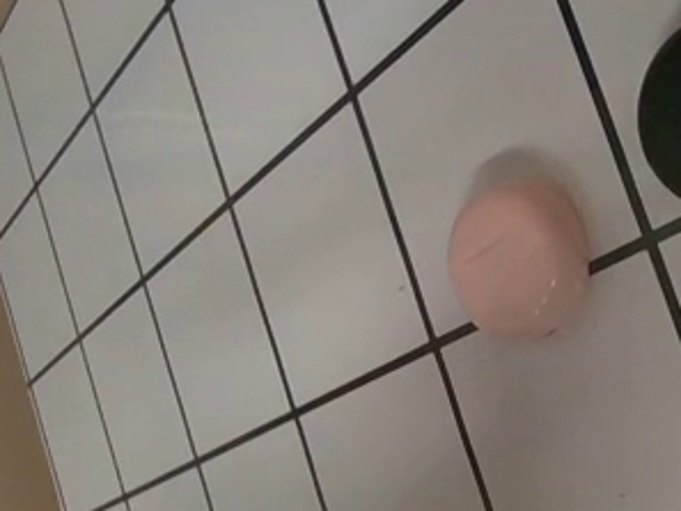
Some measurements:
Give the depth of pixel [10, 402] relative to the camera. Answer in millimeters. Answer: about 705 millimeters
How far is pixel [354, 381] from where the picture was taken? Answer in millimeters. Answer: about 367 millimeters
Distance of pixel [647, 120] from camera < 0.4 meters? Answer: yes
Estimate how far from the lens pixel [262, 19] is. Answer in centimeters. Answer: about 39.4 centimeters
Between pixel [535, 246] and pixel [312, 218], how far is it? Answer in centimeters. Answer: about 13.5 centimeters
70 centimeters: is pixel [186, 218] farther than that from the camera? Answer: no
